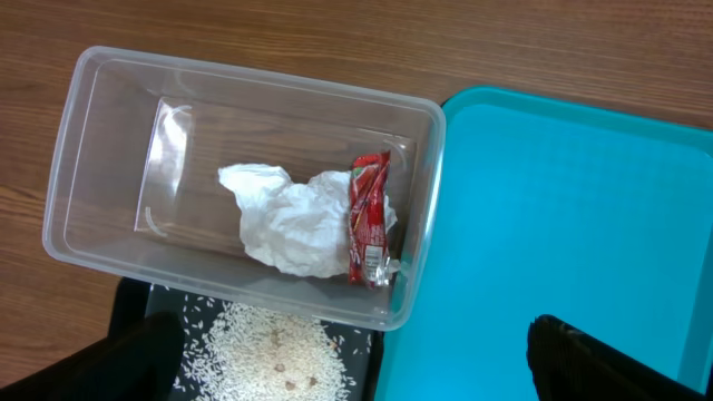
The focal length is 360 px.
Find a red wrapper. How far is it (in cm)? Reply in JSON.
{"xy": [370, 167], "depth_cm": 36.1}
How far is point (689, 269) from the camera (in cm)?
35.6
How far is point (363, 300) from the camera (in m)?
0.32
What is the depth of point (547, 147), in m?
0.37
